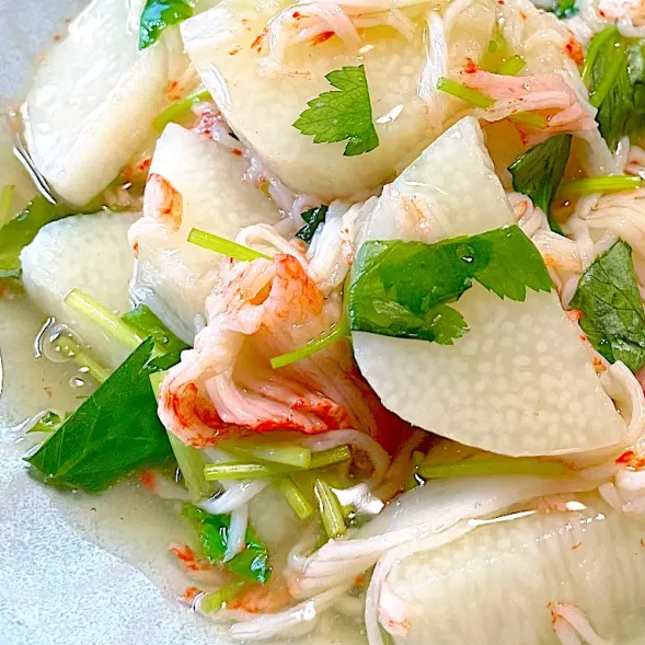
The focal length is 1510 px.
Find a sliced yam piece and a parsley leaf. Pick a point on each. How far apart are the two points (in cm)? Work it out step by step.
Sliced yam piece: pixel (552, 575), depth ≈ 27.6 cm
Parsley leaf: pixel (438, 280), depth ≈ 27.2 cm
Gap in the image plane ≈ 5.8 cm
Depth gap = 27.6 - 27.2 = 0.4 cm
Straight-line distance = sqrt(gap in the image plane^2 + depth gap^2) = sqrt(5.8^2 + 0.4^2) = 5.8 cm
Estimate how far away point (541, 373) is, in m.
0.277
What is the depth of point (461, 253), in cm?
27.4
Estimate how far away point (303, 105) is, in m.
0.292
